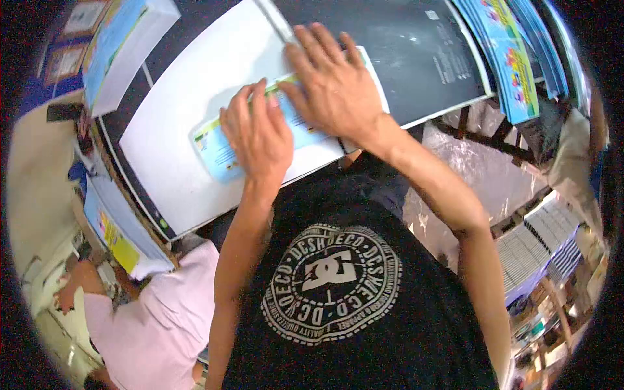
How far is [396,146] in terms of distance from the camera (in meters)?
0.215

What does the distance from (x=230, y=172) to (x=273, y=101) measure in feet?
0.480

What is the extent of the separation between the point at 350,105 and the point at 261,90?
4.94 inches

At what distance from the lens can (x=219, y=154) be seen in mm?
304

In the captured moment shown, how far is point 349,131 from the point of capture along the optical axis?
0.218 metres

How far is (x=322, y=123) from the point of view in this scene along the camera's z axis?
223mm

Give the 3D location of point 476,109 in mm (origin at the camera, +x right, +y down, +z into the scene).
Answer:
(1018, -524, 829)

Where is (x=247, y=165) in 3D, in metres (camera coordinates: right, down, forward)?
(-0.092, -0.041, 0.272)

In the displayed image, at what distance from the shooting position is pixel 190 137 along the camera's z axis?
0.314 meters

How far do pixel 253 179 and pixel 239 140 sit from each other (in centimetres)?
6.0

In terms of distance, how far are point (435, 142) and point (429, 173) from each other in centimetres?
100.9

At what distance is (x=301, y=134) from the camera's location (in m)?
0.274

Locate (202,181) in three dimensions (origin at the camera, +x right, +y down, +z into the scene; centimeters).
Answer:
(-21.9, -2.5, 35.8)

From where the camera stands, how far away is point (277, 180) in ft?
0.923

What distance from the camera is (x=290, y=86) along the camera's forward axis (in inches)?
8.94

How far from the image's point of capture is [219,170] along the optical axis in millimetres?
322
